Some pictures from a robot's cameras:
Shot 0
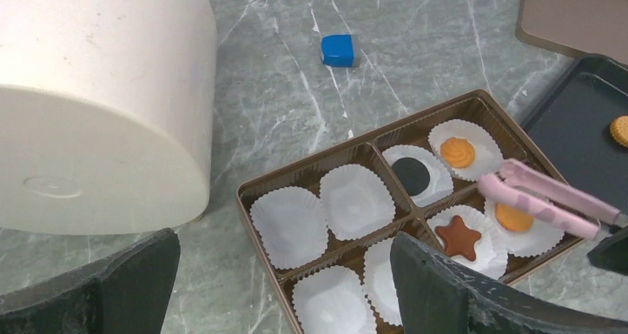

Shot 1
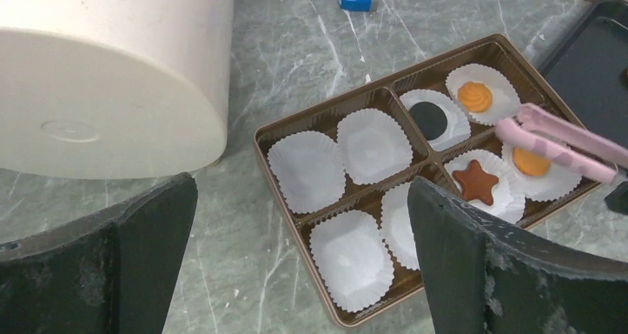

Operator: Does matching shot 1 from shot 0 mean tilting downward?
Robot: Yes
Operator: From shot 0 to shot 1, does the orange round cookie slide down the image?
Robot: No
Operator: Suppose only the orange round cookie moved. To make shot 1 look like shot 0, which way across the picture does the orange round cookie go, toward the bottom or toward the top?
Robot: Toward the bottom
